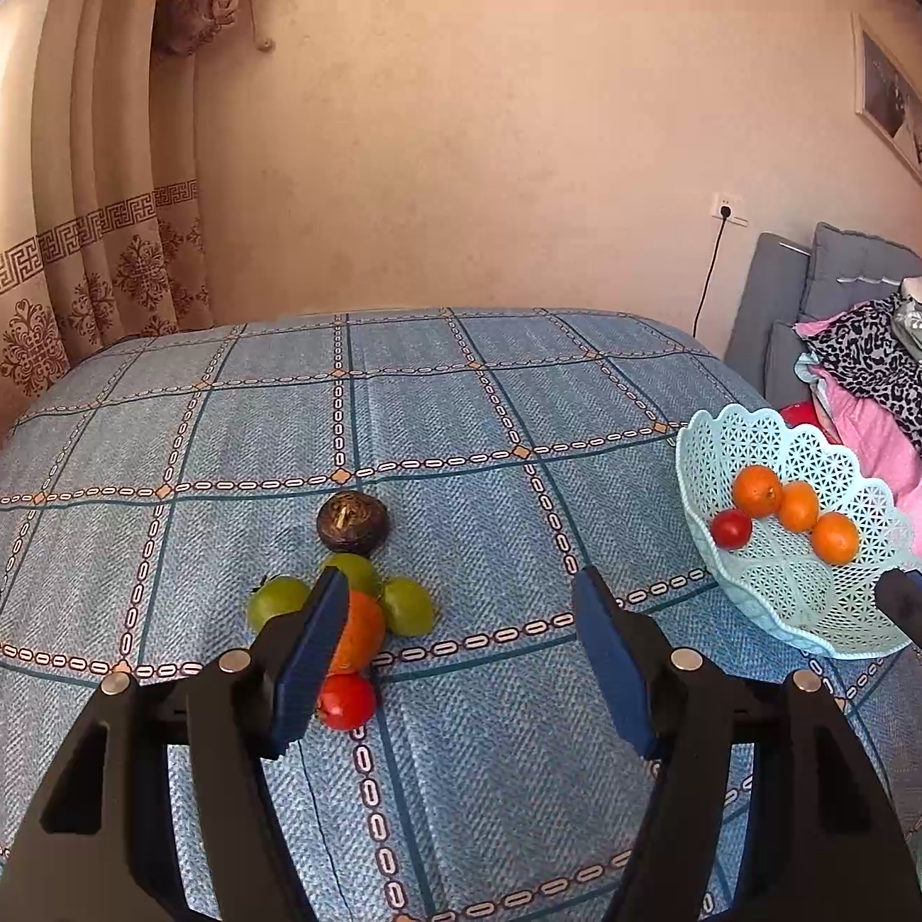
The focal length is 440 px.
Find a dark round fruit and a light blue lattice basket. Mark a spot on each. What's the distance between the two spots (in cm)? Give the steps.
Dark round fruit: pixel (353, 523), depth ≈ 22.7 cm
Light blue lattice basket: pixel (814, 606), depth ≈ 20.2 cm
Gap in the image plane ≈ 29.4 cm
Depth gap = 22.7 − 20.2 = 2.5 cm
Distance = √(gap in the image plane² + depth gap²) = √(29.4² + 2.5²) = 29.5 cm
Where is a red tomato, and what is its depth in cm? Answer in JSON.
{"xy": [345, 706], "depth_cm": 15.6}
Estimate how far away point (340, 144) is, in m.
0.794
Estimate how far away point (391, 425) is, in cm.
31.6
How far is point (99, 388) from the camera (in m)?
0.332
